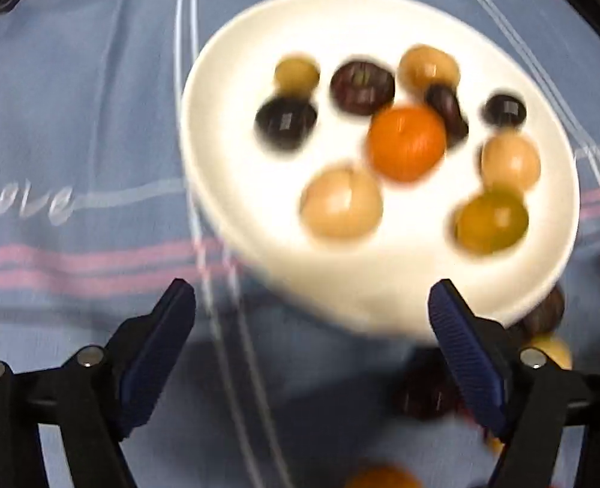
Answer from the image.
(1) In three-dimensional space, how far apart are the point at column 278, row 34 and the blue striped cloth at column 41, row 116? Give it in centimetres. Reply in plain English.
Solution: The real-world distance between the point at column 278, row 34 and the blue striped cloth at column 41, row 116 is approximately 18.1 cm.
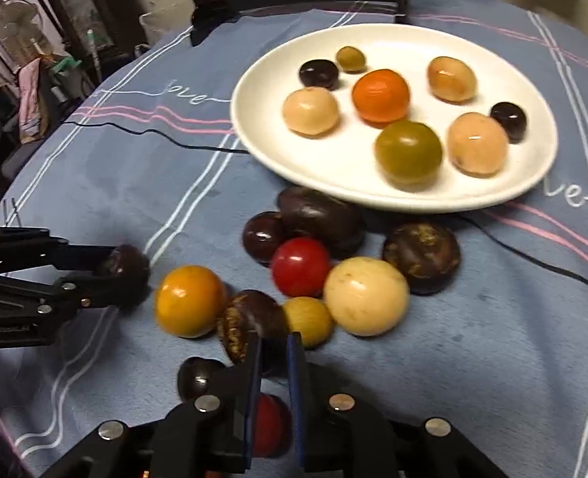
(2) In three-dimensional space, how far apart are the red fruit at column 270, row 421 and the point at column 124, row 172? Give it in centimetres. Reply in plain English.
Solution: The real-world distance between the red fruit at column 270, row 421 and the point at column 124, row 172 is approximately 25.8 cm.
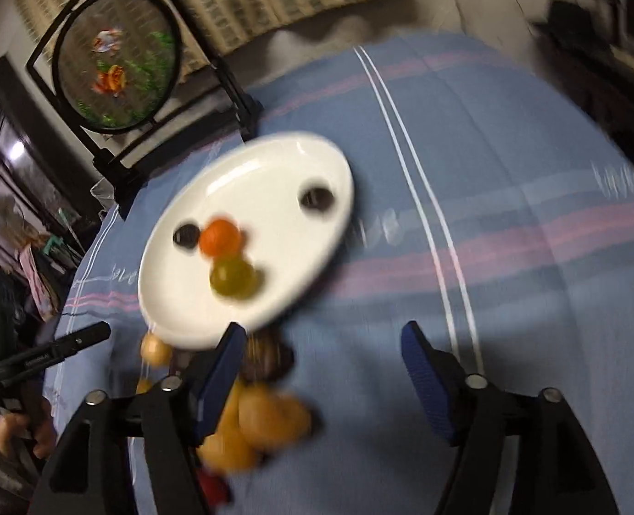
(3) In three-dimensional space, how far apart are the point at column 162, row 277 and the orange fruit at column 220, row 237? Give it in centimetres. Reply in plain English.
Solution: The real-world distance between the point at column 162, row 277 and the orange fruit at column 220, row 237 is approximately 10.7 cm.
